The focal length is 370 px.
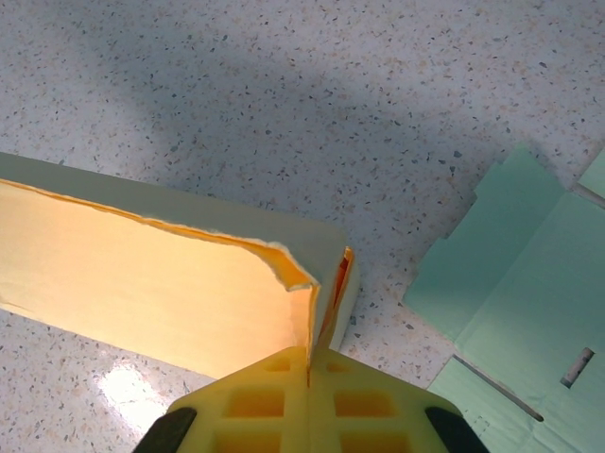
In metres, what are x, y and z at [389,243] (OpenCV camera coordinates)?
(0.046, 0.007, 0.197)

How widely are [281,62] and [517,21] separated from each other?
14.0 centimetres

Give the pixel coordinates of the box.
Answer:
(142, 274)

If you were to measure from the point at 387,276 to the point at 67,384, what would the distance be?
7.71 inches

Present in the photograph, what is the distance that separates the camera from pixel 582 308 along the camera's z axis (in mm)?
171

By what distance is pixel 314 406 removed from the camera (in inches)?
2.50

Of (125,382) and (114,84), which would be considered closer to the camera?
(125,382)

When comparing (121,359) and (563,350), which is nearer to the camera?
(563,350)

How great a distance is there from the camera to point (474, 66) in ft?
0.69

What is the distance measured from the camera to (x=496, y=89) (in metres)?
0.20

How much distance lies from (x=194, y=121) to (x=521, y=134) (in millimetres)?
193

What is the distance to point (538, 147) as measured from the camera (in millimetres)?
193

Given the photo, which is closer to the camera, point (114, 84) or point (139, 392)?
point (139, 392)

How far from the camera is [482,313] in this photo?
0.18 m

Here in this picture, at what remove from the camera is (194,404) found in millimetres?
65

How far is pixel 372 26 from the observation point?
0.749 ft

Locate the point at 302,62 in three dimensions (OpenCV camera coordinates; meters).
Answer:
(-0.001, -0.106, 0.232)

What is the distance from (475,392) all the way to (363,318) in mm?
61
